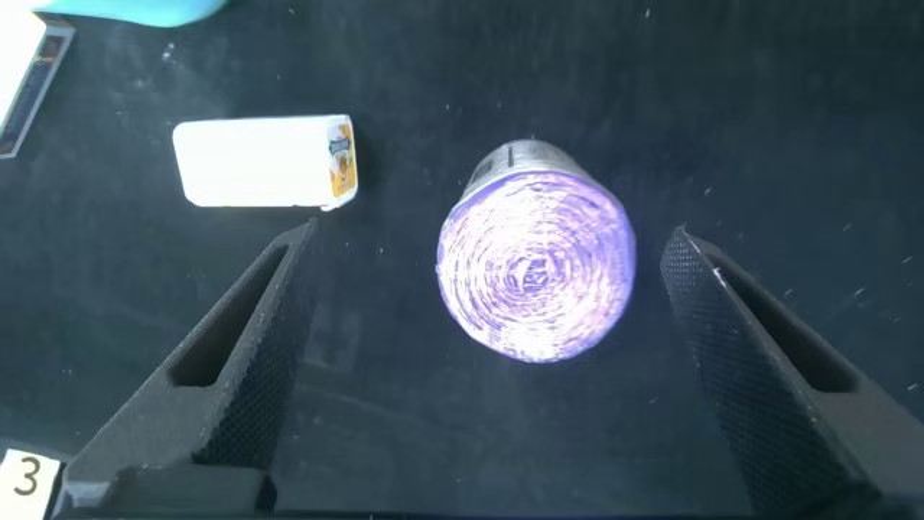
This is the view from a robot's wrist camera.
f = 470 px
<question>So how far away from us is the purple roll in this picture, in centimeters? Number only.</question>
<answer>14.2</answer>
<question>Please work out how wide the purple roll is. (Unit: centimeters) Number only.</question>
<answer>6.2</answer>
